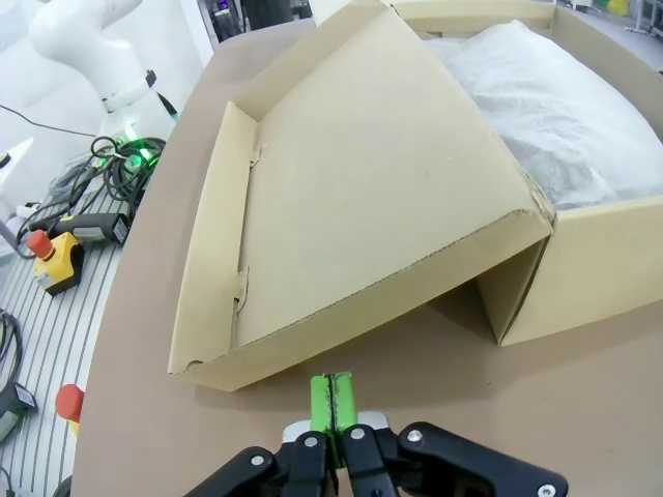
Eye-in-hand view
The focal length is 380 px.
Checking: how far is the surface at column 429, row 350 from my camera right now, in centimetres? 20.6 cm
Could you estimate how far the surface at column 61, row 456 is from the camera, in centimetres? 34.1 cm
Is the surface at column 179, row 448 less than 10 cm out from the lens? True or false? False
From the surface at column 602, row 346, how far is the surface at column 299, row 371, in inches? 7.1 in
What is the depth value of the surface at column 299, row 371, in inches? 8.7 in
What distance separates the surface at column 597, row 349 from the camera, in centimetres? 17.1 cm
